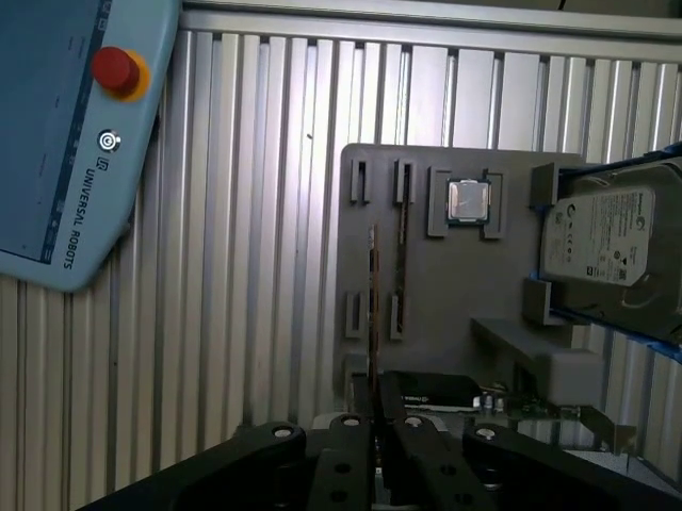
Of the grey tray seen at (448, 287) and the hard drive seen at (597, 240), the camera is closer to the hard drive.
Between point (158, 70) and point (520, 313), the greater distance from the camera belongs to point (520, 313).
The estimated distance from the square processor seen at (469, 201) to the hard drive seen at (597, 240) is 97 mm.
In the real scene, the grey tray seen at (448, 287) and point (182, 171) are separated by 244 mm, point to point.
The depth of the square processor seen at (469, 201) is 341 mm.
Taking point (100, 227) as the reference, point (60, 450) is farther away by 51 mm.
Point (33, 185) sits 322 mm from the camera.
